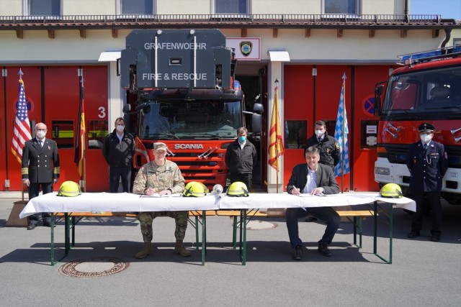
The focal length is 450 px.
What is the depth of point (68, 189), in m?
5.969
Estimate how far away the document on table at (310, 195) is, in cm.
612.9
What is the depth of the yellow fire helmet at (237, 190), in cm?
594.1
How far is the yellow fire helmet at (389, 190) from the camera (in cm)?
605.5
